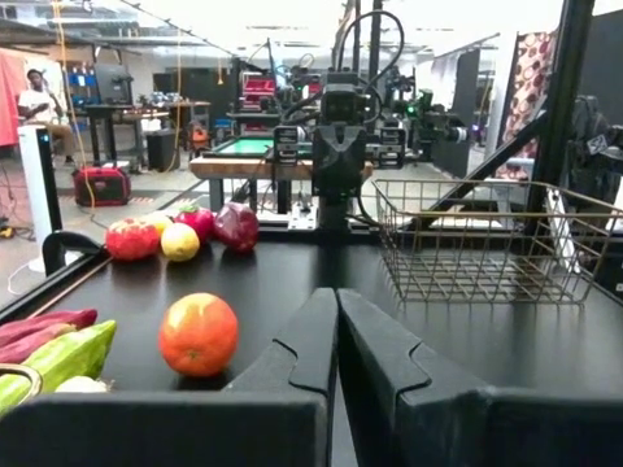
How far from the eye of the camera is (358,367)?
81mm

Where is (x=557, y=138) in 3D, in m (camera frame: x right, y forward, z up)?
(0.410, 0.707, 0.159)

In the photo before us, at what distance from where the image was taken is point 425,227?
0.766 meters

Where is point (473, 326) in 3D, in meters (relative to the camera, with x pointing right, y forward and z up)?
(0.187, 0.490, -0.108)

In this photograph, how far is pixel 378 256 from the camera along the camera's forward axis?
69.6cm

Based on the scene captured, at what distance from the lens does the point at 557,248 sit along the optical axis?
27.10 inches

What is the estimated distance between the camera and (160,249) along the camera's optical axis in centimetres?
70.0

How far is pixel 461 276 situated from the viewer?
2.025 feet

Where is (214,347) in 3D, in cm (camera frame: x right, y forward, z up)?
(-8.4, 36.1, -9.8)

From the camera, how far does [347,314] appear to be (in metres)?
0.088

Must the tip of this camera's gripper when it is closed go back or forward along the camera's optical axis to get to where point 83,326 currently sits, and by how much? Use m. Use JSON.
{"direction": "forward", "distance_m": 0.310}

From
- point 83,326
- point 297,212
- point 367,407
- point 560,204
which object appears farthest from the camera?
point 297,212

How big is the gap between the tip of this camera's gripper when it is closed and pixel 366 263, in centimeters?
56.1

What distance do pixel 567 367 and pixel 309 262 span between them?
36.8 centimetres

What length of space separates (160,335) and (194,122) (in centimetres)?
500.0

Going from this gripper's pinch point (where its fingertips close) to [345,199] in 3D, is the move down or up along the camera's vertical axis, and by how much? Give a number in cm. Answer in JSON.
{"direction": "up", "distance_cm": 8.2}

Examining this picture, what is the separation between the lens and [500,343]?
0.455 meters

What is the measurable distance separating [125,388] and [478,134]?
441.5 centimetres

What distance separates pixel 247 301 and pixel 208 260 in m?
0.166

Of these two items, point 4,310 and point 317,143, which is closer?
point 4,310

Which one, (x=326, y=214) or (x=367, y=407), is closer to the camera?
(x=367, y=407)

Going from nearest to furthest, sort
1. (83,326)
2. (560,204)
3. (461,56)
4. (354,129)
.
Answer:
1. (83,326)
2. (354,129)
3. (560,204)
4. (461,56)

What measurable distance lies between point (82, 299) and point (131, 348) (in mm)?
153

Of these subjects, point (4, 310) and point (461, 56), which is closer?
point (4, 310)

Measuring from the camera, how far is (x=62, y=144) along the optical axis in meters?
4.620

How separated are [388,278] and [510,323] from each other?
17.5 cm

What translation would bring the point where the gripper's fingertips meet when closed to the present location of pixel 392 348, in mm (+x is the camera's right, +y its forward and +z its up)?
(6, -38, 0)
